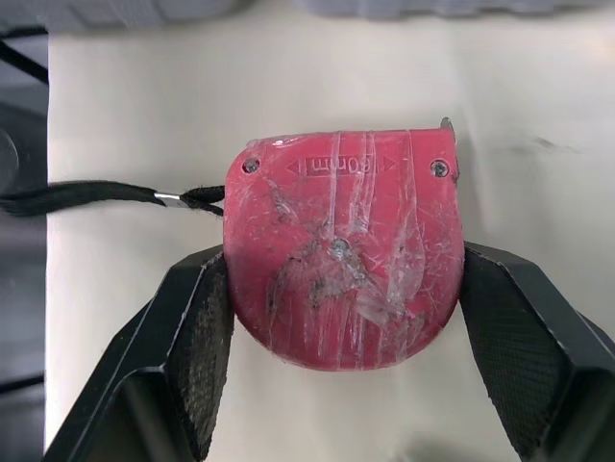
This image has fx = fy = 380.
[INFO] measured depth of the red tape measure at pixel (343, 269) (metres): 0.085
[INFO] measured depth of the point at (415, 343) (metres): 0.084
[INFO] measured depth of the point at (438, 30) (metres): 0.131
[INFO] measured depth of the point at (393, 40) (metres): 0.130
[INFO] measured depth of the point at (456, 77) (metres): 0.129
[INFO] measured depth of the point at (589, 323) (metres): 0.061
